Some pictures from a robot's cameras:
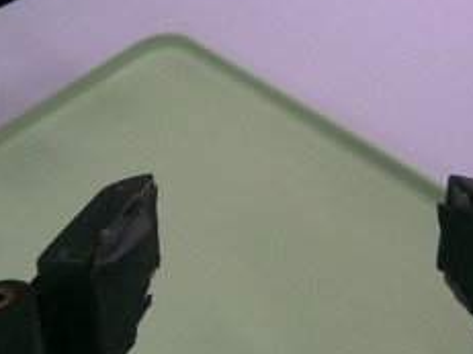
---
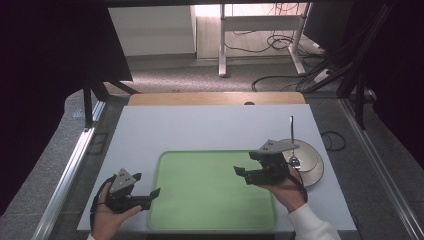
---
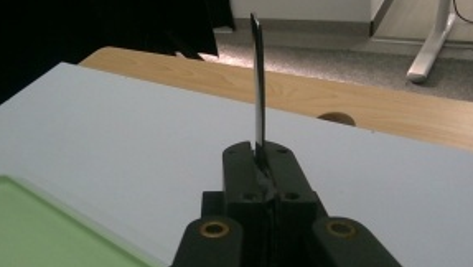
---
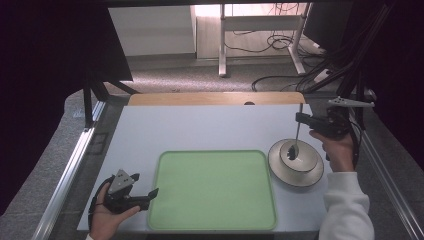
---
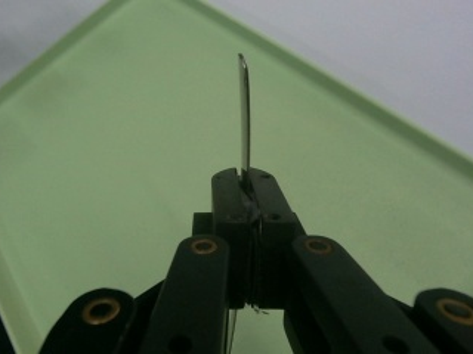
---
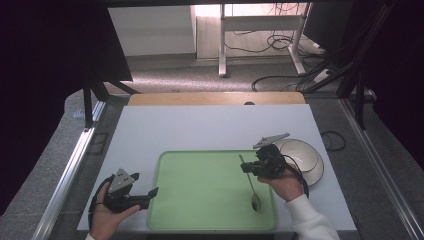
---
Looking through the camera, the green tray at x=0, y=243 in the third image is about 37.3 cm away.
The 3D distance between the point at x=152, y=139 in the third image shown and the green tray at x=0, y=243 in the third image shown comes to 20.2 cm.
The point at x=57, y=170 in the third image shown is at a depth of 44.7 cm.
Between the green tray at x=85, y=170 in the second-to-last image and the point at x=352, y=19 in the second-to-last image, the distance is 24.2 cm.
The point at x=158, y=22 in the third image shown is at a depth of 157.4 cm.
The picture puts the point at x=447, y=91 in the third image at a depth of 129.2 cm.
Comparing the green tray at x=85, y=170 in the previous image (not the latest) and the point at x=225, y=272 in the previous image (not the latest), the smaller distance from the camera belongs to the point at x=225, y=272 in the previous image (not the latest).
